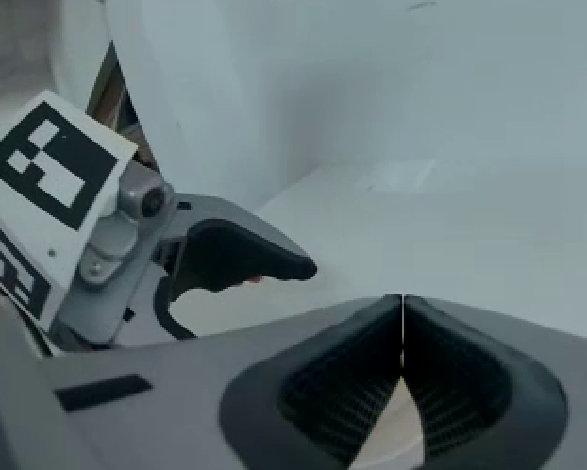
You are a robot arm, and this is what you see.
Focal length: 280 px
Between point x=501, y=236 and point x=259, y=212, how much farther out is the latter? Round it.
Just about 35 centimetres.

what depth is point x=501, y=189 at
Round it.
31 centimetres, roughly.

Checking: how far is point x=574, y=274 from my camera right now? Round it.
18 centimetres from the camera.

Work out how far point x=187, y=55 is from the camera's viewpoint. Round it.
Depth: 66 centimetres.

